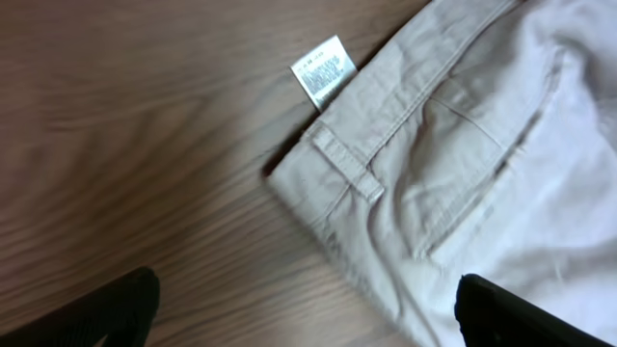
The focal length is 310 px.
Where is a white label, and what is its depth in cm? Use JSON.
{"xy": [323, 70], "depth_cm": 20.3}
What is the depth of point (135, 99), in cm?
17.9
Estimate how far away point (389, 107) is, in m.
0.206
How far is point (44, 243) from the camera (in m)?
0.176
